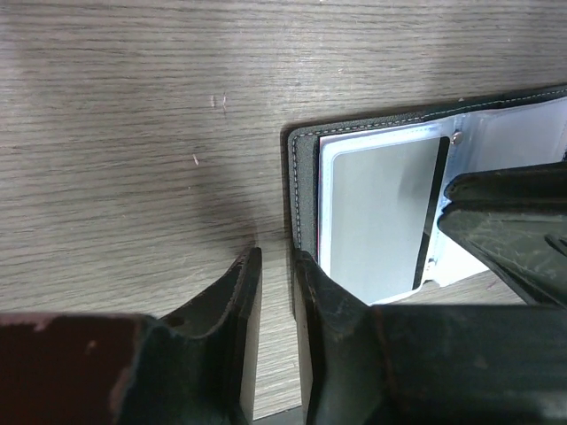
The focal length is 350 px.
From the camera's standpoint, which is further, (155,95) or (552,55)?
(552,55)

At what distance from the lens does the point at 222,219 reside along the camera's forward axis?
0.139 metres

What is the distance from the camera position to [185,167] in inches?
4.86

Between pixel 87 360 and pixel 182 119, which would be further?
pixel 182 119

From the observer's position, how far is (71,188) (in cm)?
11.4

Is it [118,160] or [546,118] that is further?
[546,118]

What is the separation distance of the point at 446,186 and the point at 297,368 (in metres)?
0.131

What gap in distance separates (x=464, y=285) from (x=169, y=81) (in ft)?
0.678

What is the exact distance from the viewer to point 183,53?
0.106m

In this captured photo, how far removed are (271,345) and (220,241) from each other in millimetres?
76

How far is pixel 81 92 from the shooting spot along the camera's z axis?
0.102 metres

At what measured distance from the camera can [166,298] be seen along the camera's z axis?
14.8 centimetres

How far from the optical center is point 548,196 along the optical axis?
13.6 cm

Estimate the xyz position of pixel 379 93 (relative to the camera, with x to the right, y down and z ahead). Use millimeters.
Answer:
(37, -47, 134)

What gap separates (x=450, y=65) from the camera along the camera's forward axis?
139 millimetres

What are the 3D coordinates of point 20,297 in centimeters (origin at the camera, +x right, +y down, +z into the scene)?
(-9.7, 3.1, 12.6)

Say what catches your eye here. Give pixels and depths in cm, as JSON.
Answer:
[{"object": "grey credit card", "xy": [381, 212], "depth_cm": 15.8}]

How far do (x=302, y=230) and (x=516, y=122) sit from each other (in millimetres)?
111
